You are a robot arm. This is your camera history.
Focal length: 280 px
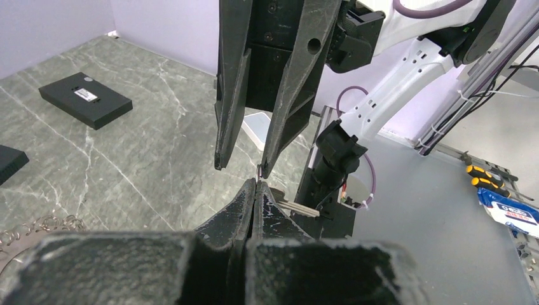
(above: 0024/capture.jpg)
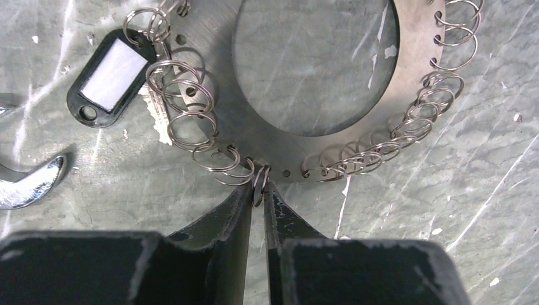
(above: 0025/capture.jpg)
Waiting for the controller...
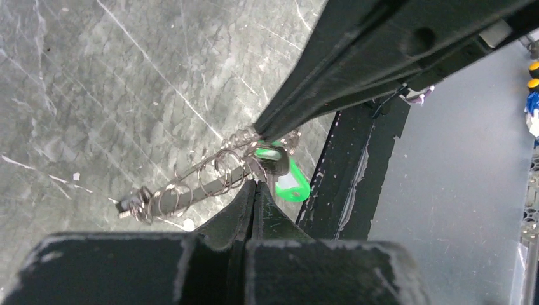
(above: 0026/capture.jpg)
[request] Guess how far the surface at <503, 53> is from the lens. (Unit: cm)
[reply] 60.6 cm.
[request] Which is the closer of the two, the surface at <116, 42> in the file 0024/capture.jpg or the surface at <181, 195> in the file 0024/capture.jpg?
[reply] The surface at <181, 195> in the file 0024/capture.jpg.
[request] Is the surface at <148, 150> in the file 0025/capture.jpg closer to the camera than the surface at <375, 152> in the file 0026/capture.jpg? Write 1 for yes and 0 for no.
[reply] 1
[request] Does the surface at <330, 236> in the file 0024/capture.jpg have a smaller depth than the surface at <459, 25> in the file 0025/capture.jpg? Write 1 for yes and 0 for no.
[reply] 0
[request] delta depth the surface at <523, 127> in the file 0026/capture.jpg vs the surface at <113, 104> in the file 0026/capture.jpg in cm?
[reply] 31.5 cm.
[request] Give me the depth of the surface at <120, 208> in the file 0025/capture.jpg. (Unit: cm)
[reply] 14.5 cm.
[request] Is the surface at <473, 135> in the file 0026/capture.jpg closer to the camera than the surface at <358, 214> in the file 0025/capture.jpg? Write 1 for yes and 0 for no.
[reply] 0
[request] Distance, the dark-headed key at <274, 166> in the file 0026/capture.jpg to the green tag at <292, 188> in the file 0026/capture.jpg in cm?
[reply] 2.2 cm.
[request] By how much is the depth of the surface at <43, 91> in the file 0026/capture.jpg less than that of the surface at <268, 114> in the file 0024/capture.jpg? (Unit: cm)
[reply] 43.5 cm.
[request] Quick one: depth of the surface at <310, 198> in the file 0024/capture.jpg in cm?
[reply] 55.8 cm.
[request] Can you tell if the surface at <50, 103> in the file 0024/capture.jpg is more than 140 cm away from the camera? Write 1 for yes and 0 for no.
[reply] 0
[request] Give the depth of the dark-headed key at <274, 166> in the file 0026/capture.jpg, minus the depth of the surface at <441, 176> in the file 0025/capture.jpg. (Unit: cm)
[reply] -3.4 cm.
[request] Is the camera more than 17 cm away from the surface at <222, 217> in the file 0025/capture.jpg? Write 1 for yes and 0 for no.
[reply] 0
